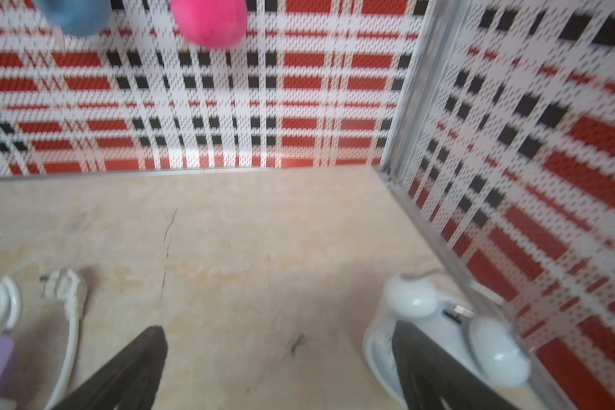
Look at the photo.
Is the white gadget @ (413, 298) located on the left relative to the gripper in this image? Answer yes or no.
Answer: no
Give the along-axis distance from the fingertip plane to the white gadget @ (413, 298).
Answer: about 63 millimeters
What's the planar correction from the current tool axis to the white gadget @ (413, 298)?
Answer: 95 millimeters right and 40 millimeters down
